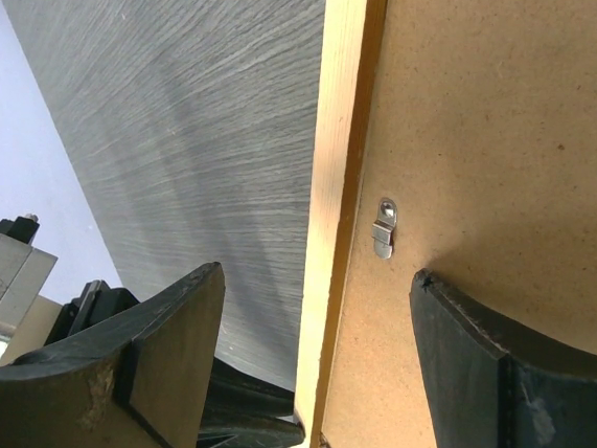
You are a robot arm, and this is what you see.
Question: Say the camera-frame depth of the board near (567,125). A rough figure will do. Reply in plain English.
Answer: 10 centimetres.

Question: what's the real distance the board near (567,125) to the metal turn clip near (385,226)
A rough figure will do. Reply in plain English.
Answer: 7 centimetres

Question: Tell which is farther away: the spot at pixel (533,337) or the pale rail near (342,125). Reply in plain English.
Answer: That's the pale rail near (342,125).

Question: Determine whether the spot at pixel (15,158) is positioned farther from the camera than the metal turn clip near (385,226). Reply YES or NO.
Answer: YES.

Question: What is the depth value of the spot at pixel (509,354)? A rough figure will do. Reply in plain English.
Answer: The spot at pixel (509,354) sits about 8 centimetres away.

